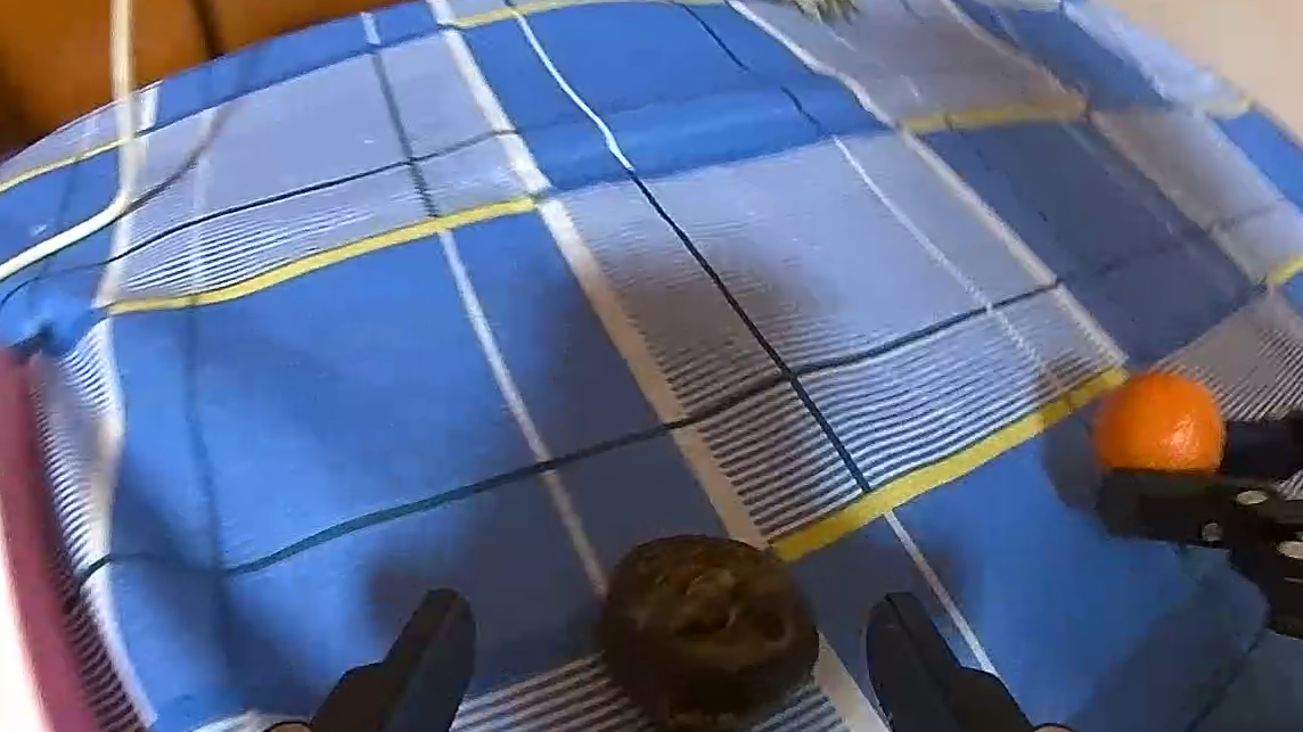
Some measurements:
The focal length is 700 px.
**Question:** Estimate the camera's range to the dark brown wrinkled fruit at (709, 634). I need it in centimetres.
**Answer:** 13.8 centimeters.

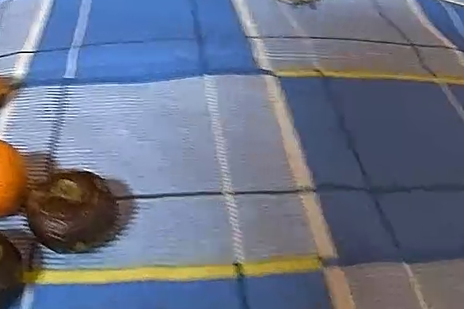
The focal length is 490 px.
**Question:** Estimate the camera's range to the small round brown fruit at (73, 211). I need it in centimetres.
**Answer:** 20.9 centimeters.

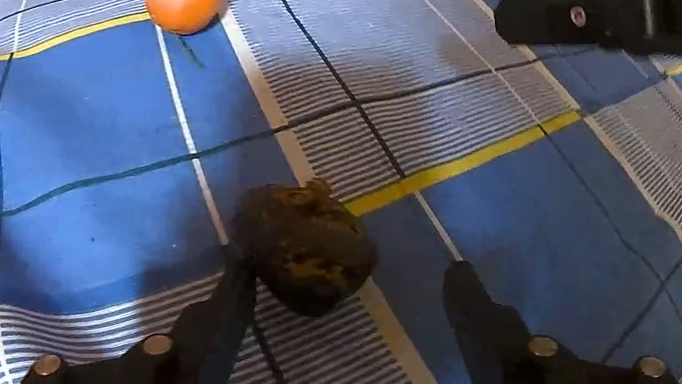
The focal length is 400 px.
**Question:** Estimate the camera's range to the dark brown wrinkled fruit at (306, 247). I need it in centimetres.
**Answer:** 10.5 centimeters.

